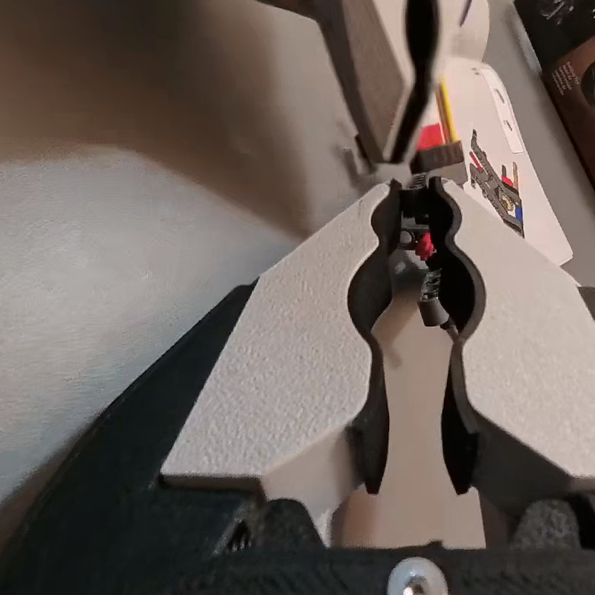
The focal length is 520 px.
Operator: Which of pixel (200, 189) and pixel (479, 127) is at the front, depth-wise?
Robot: Pixel (200, 189).
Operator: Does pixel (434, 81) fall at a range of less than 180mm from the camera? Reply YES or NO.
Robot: YES.
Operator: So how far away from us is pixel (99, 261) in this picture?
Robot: 133mm.
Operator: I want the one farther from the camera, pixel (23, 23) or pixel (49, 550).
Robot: Pixel (23, 23).
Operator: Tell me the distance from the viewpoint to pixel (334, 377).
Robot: 79mm.
